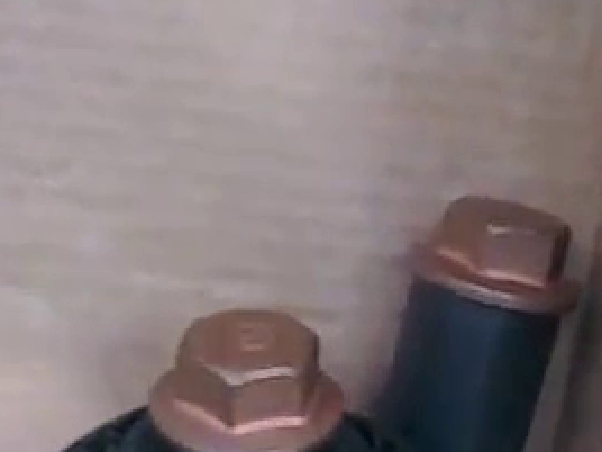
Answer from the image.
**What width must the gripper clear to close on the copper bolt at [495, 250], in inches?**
0.6

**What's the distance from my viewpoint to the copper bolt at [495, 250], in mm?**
120

